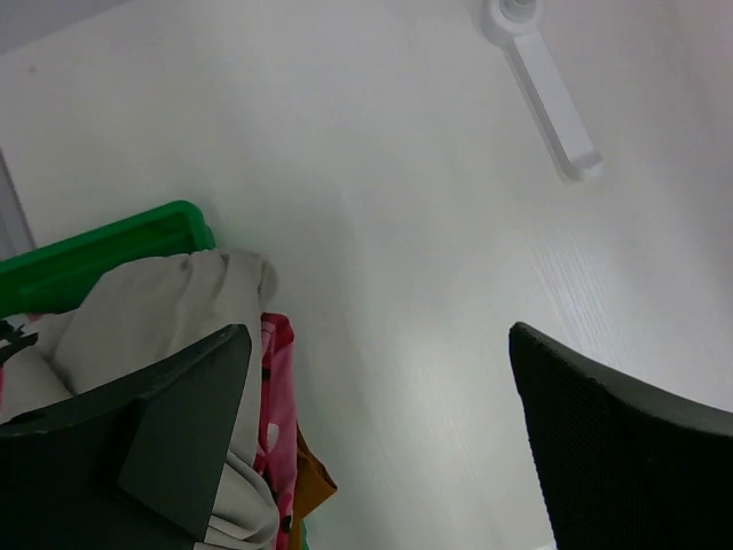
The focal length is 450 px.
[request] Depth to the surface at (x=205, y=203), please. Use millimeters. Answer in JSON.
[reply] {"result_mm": 476}
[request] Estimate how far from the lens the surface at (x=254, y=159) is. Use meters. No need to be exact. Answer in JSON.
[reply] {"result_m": 0.47}
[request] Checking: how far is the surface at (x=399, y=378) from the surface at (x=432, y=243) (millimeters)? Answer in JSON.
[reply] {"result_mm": 144}
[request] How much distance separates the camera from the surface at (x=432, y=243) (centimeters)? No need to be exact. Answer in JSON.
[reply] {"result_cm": 46}
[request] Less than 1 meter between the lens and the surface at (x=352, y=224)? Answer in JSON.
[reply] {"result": true}
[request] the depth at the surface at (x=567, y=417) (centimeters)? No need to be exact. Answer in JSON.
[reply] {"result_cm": 10}
